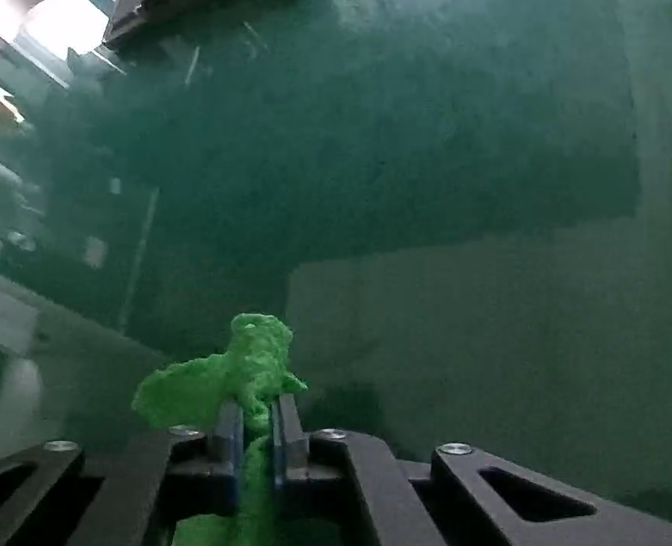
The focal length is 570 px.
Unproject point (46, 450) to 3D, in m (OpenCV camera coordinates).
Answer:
(-0.048, 0.030, 0.084)

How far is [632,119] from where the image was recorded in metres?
0.181

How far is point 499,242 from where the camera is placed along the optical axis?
0.189 m

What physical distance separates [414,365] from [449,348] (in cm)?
1.3

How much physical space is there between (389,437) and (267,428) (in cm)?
6.1

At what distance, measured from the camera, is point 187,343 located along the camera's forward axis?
9.28 inches

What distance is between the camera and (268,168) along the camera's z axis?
257mm

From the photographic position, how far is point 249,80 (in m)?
0.292

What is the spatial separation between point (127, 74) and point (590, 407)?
1.174ft

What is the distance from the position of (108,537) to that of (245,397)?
83 mm

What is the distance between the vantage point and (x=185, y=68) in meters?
0.331

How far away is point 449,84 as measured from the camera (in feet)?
0.742

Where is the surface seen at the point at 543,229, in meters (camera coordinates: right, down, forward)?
(0.070, -0.014, 0.183)

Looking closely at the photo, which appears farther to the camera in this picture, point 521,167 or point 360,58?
point 360,58

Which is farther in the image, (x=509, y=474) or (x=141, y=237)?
(x=141, y=237)

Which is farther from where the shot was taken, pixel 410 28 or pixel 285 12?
pixel 285 12

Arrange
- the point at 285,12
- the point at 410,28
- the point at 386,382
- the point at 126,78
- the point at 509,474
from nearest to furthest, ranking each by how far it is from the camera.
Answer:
the point at 509,474
the point at 386,382
the point at 410,28
the point at 285,12
the point at 126,78

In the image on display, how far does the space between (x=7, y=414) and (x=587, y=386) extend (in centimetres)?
29.4

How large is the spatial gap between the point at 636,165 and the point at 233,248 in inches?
6.56

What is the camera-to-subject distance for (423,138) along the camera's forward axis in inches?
8.72

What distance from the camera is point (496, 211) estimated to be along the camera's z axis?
0.194 meters

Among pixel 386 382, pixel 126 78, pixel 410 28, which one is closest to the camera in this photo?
pixel 386 382

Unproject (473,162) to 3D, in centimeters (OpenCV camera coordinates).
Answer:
(5.2, -4.0, 20.6)
